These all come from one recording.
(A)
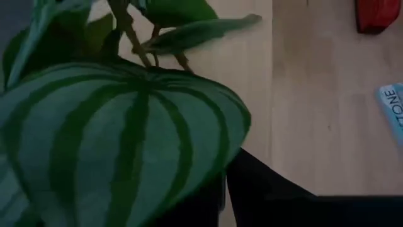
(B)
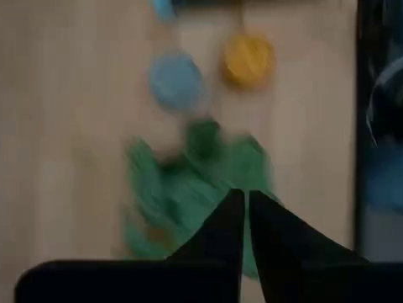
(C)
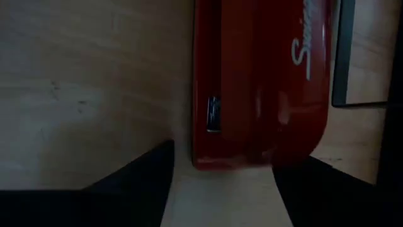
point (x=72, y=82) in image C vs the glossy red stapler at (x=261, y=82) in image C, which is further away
point (x=72, y=82) in image C
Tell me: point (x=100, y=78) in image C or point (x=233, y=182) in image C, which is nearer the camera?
point (x=100, y=78) in image C
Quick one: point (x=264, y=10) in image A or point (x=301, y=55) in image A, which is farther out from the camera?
point (x=301, y=55) in image A
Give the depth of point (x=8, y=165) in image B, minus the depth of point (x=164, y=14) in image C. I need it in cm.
22.5
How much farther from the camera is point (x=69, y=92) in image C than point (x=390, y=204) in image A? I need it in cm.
5.6
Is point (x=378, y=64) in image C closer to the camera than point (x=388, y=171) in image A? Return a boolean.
True
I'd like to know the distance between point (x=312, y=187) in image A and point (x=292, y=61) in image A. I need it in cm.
20.2
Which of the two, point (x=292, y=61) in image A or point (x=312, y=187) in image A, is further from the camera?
point (x=292, y=61) in image A
